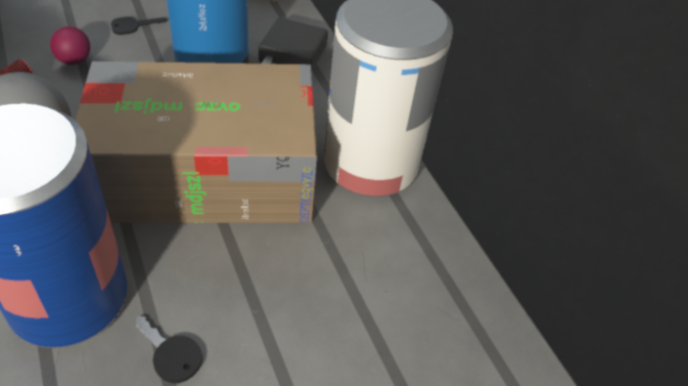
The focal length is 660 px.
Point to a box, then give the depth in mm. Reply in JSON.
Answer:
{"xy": [202, 141], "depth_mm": 373}

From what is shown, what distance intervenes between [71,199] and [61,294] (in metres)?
0.059

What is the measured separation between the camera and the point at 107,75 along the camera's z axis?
1.323 ft

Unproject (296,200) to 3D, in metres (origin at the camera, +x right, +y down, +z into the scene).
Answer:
(-0.029, 0.005, 0.403)

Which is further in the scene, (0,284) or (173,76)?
(173,76)

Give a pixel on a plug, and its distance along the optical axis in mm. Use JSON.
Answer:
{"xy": [293, 44], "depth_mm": 512}

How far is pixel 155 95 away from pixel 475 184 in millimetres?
1006

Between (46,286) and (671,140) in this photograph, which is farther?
(671,140)

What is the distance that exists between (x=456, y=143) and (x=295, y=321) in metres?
1.074

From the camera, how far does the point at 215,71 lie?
41.4 cm

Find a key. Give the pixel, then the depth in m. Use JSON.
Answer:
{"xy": [132, 24], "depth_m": 0.536}

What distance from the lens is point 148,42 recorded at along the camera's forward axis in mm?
527

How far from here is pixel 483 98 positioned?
1.503 m

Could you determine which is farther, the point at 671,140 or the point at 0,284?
the point at 671,140

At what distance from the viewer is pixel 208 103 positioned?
0.395 metres

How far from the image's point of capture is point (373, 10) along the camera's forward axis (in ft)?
1.212

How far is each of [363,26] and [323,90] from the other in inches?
5.95

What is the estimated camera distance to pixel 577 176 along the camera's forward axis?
4.481 feet

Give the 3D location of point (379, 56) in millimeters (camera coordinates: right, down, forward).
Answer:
(19, -73, 349)

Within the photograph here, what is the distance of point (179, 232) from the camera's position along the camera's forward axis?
0.408 metres

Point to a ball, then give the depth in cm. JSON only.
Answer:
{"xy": [69, 45], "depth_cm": 48.1}
